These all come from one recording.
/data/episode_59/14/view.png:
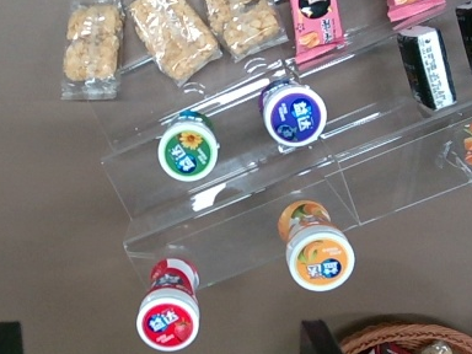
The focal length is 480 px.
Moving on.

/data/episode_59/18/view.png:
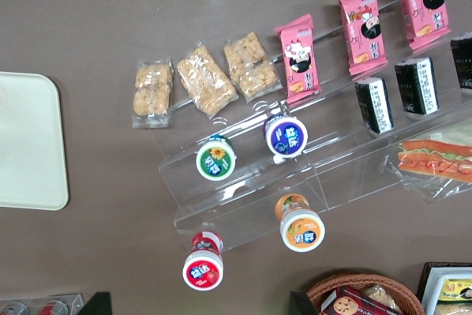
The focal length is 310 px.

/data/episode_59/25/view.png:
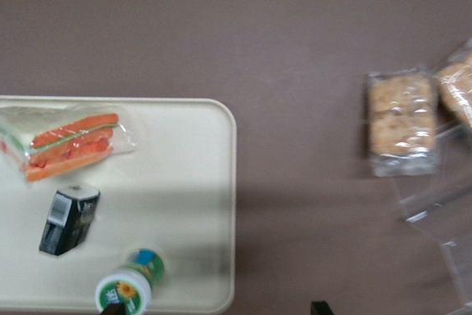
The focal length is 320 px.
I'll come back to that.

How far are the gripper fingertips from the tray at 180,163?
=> Looks like 250 millimetres.
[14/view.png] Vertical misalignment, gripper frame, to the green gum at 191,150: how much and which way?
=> Target offset 28 millimetres up.
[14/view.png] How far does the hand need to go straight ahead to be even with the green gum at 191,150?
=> 288 millimetres or so.
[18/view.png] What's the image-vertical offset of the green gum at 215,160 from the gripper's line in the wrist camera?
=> Just 59 millimetres up.
